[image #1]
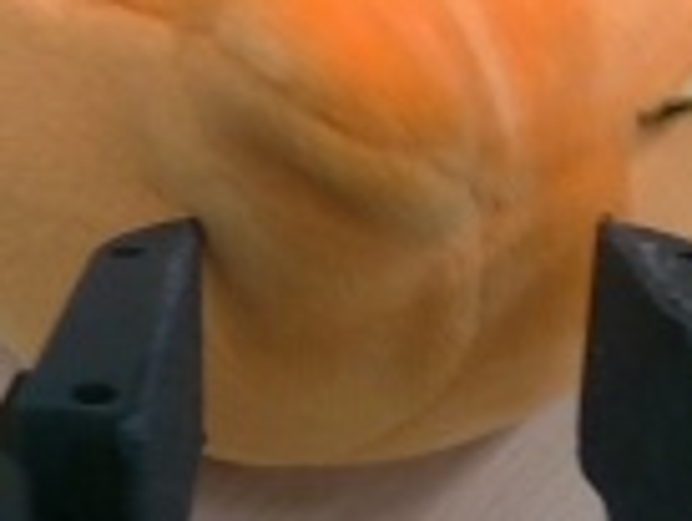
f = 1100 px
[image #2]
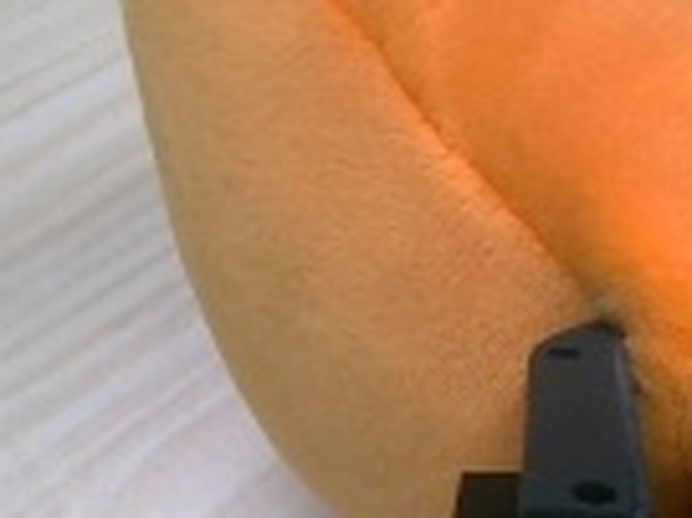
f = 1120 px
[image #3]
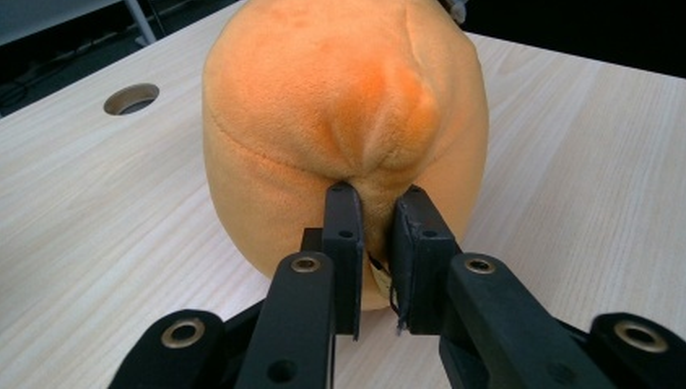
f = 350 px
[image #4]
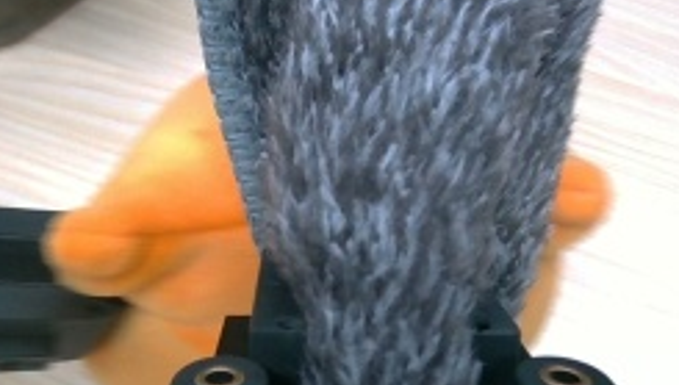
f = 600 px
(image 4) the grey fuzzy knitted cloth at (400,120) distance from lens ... 2.9 inches
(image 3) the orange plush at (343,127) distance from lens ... 3.3 inches
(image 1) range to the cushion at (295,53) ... 4.4 inches
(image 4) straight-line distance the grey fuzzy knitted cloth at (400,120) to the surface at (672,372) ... 8.8 inches
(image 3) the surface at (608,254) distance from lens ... 7.2 inches
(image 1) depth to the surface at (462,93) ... 4.6 inches
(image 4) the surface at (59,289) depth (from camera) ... 5.1 inches
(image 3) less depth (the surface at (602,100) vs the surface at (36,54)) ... The surface at (602,100)
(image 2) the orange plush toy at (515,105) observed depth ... 3.9 inches
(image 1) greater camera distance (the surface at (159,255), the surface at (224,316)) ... The surface at (224,316)
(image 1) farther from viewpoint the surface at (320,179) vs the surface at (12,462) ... The surface at (320,179)
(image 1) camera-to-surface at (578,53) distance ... 4.9 inches
